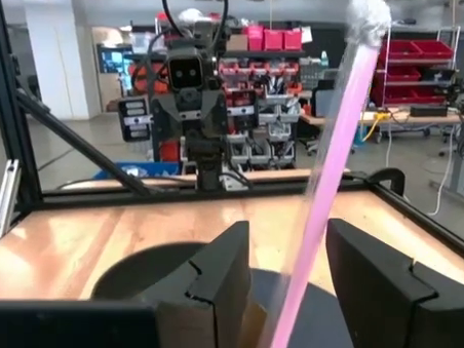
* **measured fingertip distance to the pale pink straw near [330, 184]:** 24 mm
